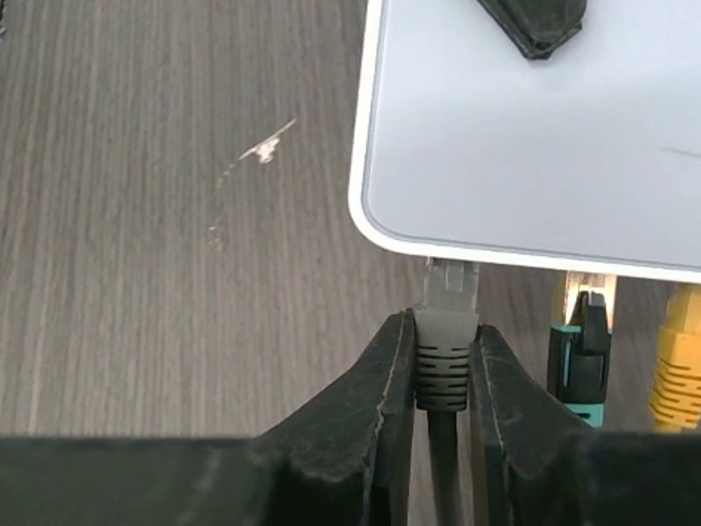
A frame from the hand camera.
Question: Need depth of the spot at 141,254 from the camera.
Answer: Approximately 0.223 metres.

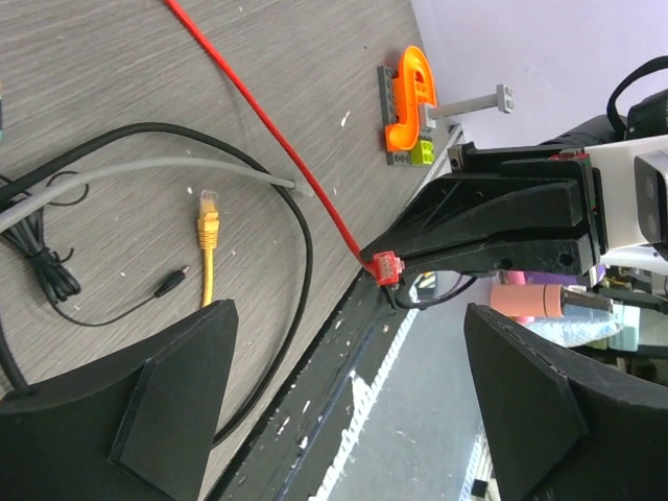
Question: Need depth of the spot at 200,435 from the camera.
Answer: Approximately 0.117 metres.

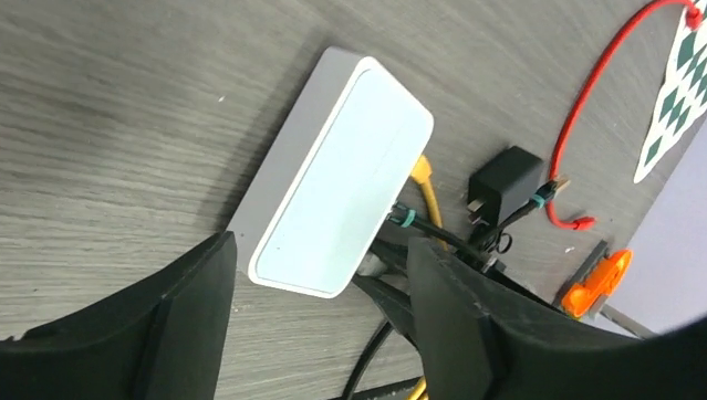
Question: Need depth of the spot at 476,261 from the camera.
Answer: Approximately 0.309 metres.

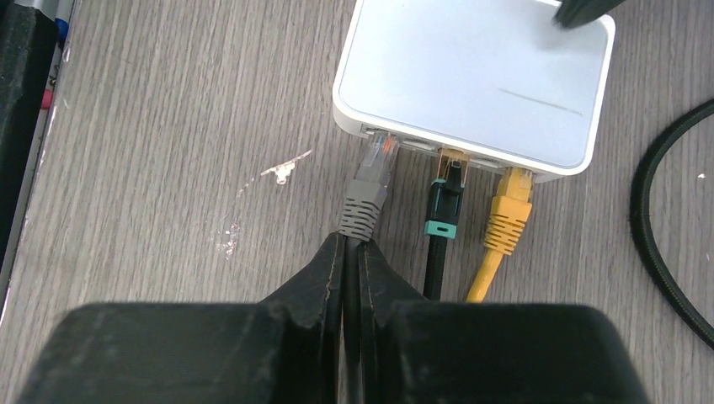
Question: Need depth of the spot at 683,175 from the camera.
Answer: Approximately 0.165 metres.

